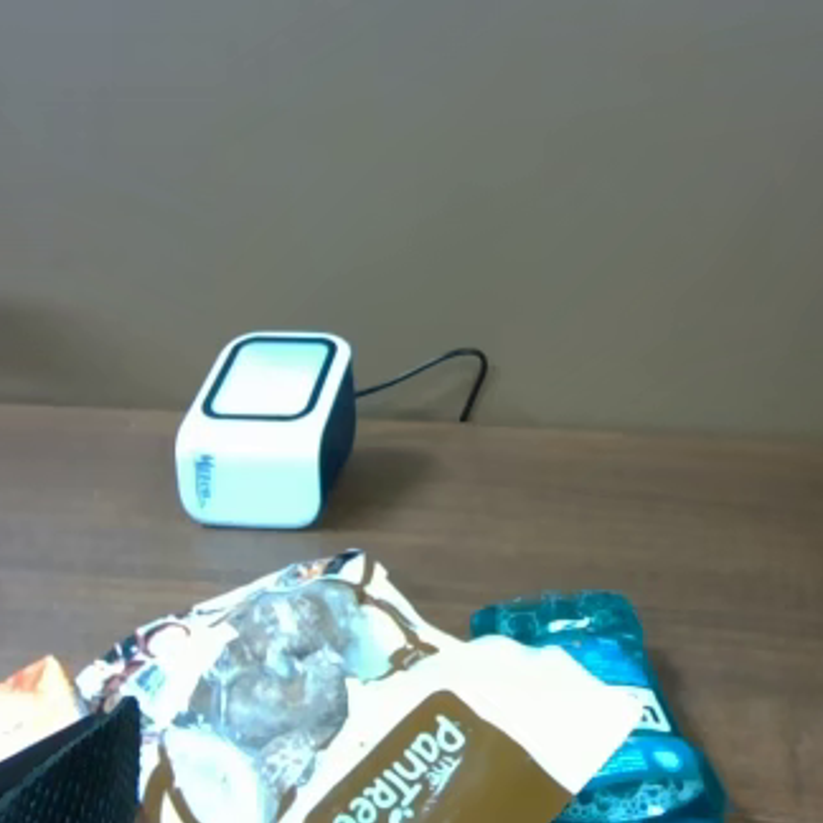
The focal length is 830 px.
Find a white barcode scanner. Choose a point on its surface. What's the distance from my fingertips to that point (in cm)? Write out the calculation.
Where the fingertips would meet: at (531, 756), depth ≈ 9.5 cm
White barcode scanner: at (267, 430), depth ≈ 48.4 cm
Ahead = object depth - fingertip depth = 48.4 - 9.5 = 38.9 cm
Right of the fingertips ≈ -15.6 cm
Down from the fingertips ≈ -4.9 cm
Distance = √(ahead² + right² + down²) = √(38.9² + (-15.6)² + (-4.9)²) = 42.2 cm
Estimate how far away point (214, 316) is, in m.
0.631
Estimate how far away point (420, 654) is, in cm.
35.0
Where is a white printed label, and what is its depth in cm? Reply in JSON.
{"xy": [651, 722], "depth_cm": 30.4}
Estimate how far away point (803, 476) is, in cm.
55.8
